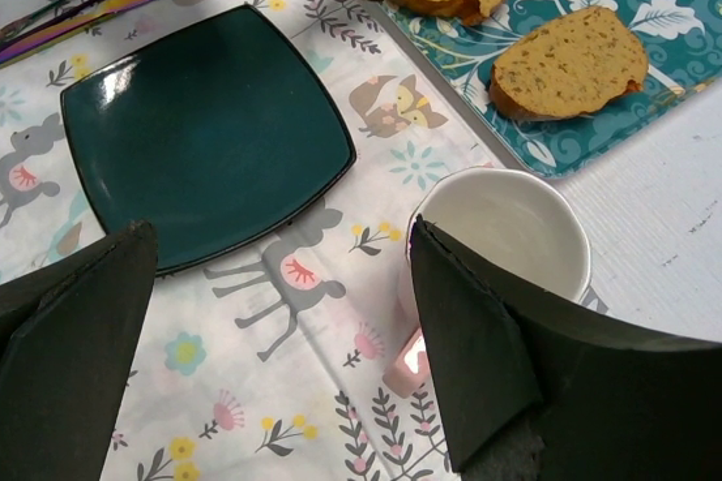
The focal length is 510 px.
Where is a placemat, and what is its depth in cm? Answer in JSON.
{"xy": [317, 377], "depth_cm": 31.8}
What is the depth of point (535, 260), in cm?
24.1
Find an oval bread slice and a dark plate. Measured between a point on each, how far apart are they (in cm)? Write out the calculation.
Oval bread slice: pixel (568, 64), depth ≈ 37.0 cm
Dark plate: pixel (206, 129), depth ≈ 37.8 cm
Offset across the image ≈ 26.9 cm
Depth offset = 37.8 - 37.0 = 0.8 cm
Distance = √(offset across the image² + depth offset²) = √(26.9² + 0.8²) = 26.9 cm
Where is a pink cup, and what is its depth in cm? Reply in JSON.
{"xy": [499, 233], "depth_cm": 25.3}
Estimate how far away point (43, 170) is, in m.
0.390
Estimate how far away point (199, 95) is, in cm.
38.9
